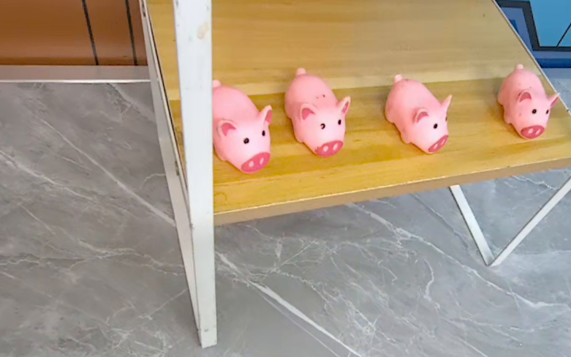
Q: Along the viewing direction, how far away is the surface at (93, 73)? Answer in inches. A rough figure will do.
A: The surface at (93, 73) sits about 21 inches away.
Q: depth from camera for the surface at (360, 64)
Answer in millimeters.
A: Looks like 357 millimeters.
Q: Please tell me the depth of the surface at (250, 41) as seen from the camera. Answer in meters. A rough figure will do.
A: It's about 0.35 meters away.
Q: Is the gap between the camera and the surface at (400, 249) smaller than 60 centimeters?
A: Yep.
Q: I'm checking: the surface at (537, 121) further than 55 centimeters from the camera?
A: Nope.
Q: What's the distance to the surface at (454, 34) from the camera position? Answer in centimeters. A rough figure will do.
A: Around 40 centimeters.
